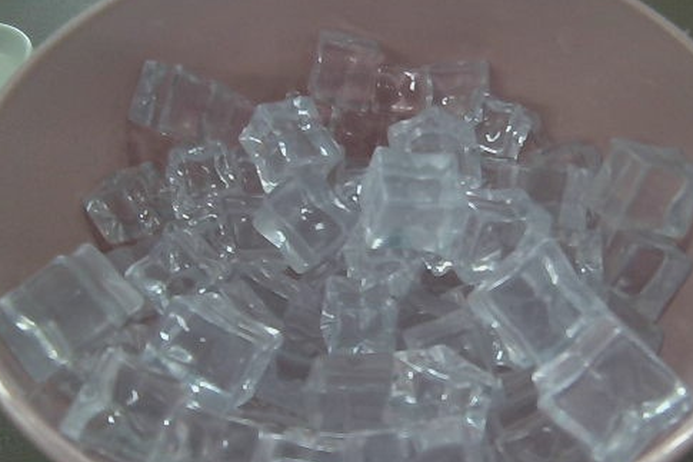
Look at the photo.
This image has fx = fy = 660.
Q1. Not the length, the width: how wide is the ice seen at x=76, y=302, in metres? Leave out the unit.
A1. 0.029

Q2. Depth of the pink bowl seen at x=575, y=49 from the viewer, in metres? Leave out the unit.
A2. 0.210

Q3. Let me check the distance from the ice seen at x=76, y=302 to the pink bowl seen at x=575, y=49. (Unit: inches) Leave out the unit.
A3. 6.4

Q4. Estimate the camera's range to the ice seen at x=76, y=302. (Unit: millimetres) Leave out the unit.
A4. 153

